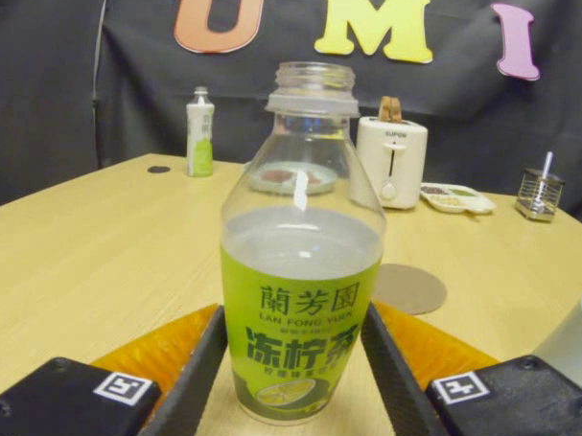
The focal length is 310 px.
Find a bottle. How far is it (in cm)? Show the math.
Pixel: (304, 221)
Opposite edges: (221, 243), (382, 243)
Size in the image = 382 − 221 = 161 px
Actual size ≈ 5.4 cm
Depth = focal length × actual size ÷ size in the image = 310 × 5.4 ÷ 161 = 10.4 cm
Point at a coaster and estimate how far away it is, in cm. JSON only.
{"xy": [410, 288], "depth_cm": 26.3}
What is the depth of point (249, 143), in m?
0.808
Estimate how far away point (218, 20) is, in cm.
74.6
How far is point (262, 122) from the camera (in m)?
0.794
